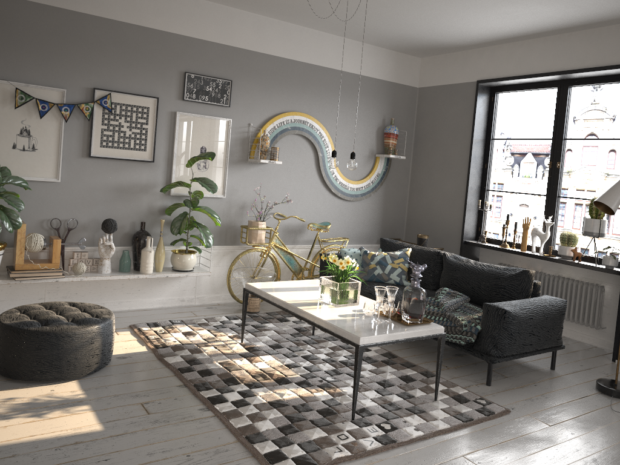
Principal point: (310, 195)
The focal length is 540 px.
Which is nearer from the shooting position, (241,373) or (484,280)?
(241,373)

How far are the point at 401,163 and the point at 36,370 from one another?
4.79 m

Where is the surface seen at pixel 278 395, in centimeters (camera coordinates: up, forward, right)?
(-125, 336, -20)

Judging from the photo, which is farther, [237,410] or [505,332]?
[505,332]

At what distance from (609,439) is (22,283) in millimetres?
4262

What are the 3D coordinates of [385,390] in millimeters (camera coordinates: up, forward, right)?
(-1310, 3600, 511)

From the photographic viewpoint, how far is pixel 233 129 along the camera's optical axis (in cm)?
548

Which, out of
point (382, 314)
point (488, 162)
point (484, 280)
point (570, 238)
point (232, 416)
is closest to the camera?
point (232, 416)

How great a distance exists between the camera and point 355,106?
20.8ft

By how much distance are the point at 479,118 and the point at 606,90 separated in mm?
34808

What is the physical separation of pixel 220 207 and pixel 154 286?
1.00 m

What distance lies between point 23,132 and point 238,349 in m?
2.50

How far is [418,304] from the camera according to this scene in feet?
11.4

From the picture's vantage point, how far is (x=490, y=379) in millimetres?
3875

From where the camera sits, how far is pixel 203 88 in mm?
5236

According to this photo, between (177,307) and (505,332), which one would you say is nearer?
(505,332)

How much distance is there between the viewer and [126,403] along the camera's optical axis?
312 cm

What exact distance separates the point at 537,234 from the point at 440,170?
57.1 inches

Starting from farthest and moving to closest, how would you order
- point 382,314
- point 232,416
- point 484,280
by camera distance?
point 484,280 → point 382,314 → point 232,416

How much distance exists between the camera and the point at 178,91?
202 inches

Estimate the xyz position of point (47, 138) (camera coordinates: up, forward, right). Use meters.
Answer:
(0.48, 4.50, -2.21)

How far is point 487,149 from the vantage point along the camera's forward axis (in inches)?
244

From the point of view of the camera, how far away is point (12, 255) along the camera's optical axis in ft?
14.6
